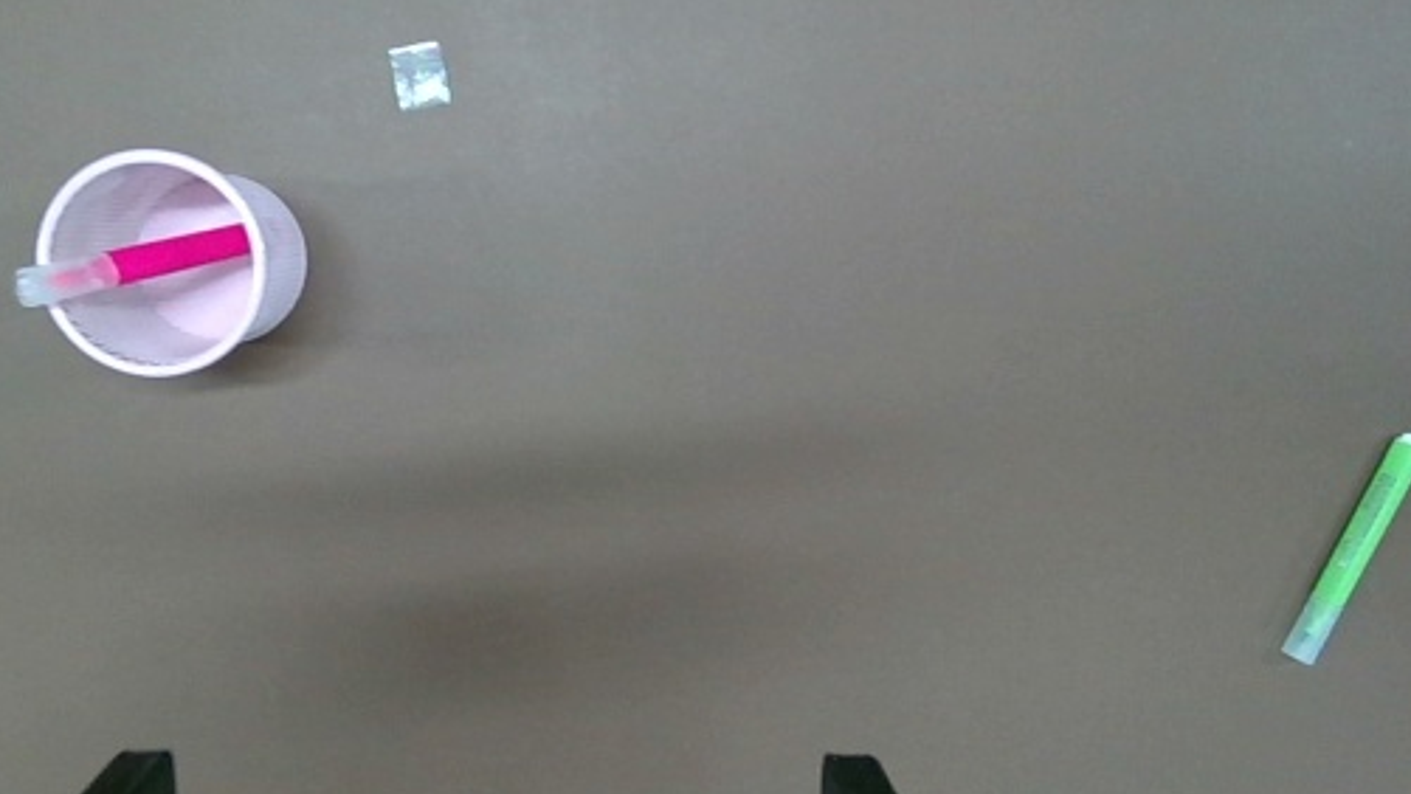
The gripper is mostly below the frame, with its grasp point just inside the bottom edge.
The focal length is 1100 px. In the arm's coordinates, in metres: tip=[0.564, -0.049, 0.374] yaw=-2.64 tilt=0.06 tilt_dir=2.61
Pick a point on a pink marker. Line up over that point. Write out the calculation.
Pink marker: pixel (60, 282)
Spot straight below the gripper: (526, 385)
Offset right in the picture ≈ -0.180 m
Offset up in the picture ≈ 0.061 m
Picture right, in the arm's axes = (cos(yaw), sin(yaw)) = (cos(-2.64), sin(-2.64)) = (-0.877, -0.481)
Picture up, in the arm's axes = (-sin(yaw), cos(yaw)) = (0.481, -0.877)
Move = offset right * picture right + offset up * picture up = -0.180 * (-0.877, -0.481) + 0.061 * (0.481, -0.877) = (0.187, 0.033) m
New position = tip + move = (0.564, -0.049) + (0.187, 0.033) = (0.751, -0.016) m
Distance to move = sqrt(0.187^2 + 0.033^2) = 0.190 m
Lined up before the move (within 0.02 m)? 0.190 >= 0.02, so no
